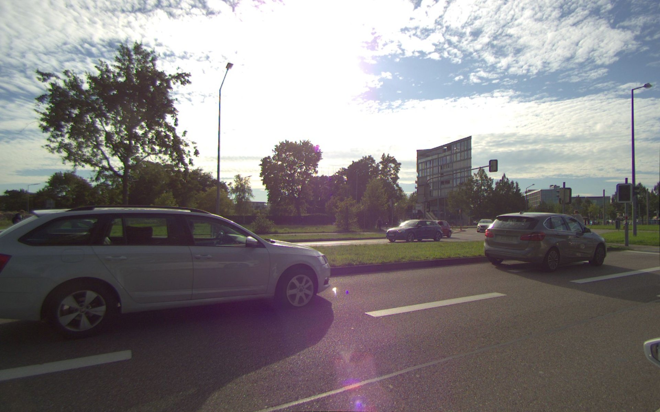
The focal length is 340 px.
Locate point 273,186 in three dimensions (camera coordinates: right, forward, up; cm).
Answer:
(-1392, 7981, 504)

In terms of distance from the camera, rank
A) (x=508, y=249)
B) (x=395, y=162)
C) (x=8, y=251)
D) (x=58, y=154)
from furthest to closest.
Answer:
(x=395, y=162) > (x=58, y=154) > (x=508, y=249) > (x=8, y=251)

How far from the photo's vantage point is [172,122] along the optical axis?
1892 centimetres

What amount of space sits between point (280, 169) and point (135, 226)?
74783 millimetres

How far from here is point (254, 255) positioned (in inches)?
192

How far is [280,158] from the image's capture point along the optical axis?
79.2m

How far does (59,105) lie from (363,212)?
29.3m

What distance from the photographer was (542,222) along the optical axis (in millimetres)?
8724

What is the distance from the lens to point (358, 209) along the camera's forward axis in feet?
132

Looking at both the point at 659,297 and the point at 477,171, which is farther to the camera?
the point at 477,171

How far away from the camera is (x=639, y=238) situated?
19483mm

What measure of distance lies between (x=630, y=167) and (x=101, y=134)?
33.0 meters

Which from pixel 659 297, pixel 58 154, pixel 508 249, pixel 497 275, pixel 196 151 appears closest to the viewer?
pixel 659 297

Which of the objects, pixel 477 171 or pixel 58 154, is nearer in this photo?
pixel 58 154

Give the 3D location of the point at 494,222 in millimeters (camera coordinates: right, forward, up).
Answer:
(4575, 9575, -398)

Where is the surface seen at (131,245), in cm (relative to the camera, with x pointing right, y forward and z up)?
(-244, 410, -44)

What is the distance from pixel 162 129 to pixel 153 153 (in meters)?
2.06

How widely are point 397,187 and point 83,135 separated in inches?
2399

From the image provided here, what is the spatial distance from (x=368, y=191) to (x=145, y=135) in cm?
2895

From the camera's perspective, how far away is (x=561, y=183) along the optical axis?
20698mm

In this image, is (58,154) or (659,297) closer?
(659,297)

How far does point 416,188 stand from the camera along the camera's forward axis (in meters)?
34.8

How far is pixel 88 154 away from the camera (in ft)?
63.9
